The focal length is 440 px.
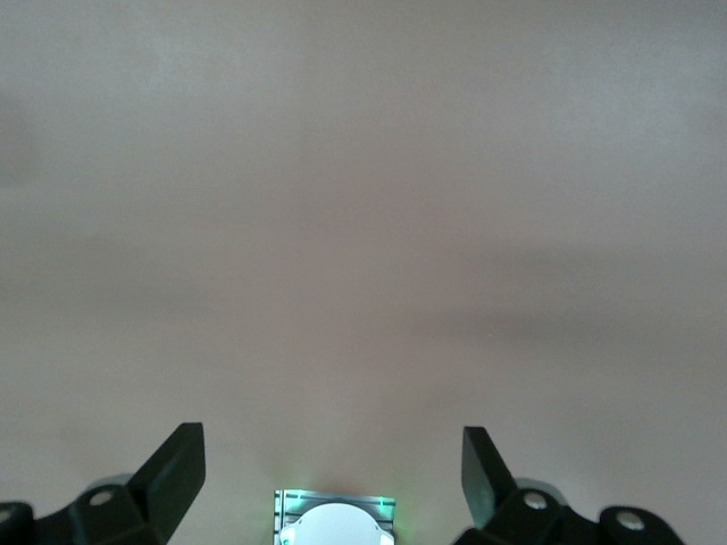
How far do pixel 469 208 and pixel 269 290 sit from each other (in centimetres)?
28.6

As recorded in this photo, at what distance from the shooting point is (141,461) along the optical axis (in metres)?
0.687

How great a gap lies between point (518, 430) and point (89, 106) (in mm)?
733

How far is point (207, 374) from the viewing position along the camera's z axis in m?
0.639

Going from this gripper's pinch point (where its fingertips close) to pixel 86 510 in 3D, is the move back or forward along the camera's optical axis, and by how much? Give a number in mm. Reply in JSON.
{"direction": "back", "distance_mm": 62}

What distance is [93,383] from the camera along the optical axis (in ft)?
2.117

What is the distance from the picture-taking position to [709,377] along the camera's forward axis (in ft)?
2.076

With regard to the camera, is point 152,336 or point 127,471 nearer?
point 152,336

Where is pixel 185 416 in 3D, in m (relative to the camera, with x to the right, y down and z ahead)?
(-0.273, 0.215, 0.661)

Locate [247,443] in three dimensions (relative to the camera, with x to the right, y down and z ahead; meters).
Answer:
(-0.184, 0.261, 0.675)

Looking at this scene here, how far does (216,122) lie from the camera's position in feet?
1.752

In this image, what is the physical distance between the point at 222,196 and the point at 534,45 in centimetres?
41.9

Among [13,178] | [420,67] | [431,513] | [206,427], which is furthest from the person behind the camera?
[431,513]

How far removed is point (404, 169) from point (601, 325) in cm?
35.0

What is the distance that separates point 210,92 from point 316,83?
0.419 ft

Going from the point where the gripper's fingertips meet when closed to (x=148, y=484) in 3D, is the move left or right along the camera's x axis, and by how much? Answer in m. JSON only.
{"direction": "left", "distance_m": 0.046}

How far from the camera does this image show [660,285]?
1.942 ft

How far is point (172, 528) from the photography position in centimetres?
12.3

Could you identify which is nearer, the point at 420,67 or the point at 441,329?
the point at 420,67

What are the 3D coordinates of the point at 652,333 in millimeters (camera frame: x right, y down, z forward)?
(403, 83, 613)

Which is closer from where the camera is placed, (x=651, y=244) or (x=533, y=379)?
(x=651, y=244)

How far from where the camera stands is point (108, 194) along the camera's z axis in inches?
22.15

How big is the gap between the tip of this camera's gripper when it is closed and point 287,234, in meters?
0.436

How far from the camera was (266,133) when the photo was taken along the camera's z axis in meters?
0.537

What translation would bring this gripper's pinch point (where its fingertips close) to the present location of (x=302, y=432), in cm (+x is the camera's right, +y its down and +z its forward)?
(-8.6, 18.0, 50.4)

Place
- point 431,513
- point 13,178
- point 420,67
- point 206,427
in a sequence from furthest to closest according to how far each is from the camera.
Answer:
point 431,513 > point 206,427 > point 13,178 > point 420,67

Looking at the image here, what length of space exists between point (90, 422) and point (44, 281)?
229 mm
